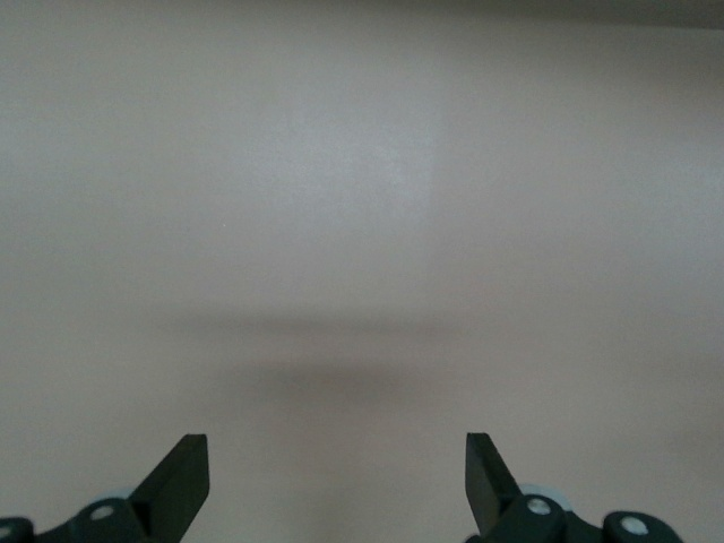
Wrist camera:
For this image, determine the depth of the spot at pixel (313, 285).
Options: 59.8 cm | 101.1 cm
59.8 cm
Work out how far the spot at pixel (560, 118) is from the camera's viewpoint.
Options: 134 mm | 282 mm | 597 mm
597 mm
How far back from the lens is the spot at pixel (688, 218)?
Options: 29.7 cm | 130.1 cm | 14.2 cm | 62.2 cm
62.2 cm
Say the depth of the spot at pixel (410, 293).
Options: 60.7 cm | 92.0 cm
60.7 cm
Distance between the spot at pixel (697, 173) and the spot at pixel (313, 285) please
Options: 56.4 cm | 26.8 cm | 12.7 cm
56.4 cm
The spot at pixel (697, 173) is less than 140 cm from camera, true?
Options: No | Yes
Yes
